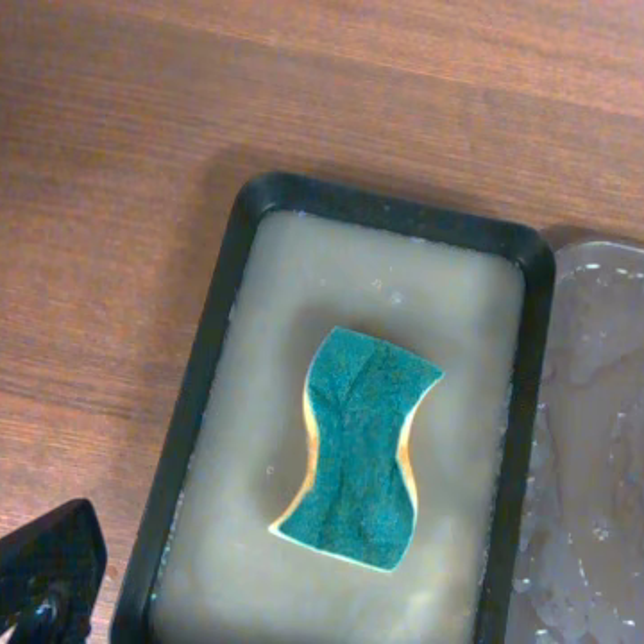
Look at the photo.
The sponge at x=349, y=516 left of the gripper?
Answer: yes
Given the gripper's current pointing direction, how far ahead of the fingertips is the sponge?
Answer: 14.2 cm
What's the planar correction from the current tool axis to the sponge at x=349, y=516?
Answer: 2.1 cm left, 13.7 cm down
